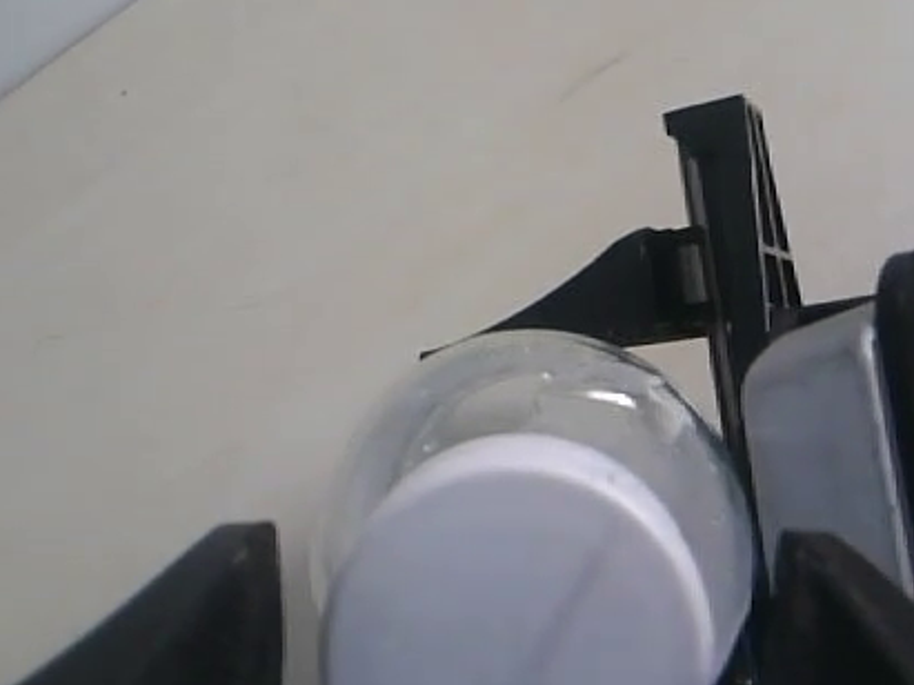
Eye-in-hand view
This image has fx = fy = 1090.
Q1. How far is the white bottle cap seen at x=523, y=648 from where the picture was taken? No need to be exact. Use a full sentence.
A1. From the lens, the white bottle cap seen at x=523, y=648 is about 11 cm away.

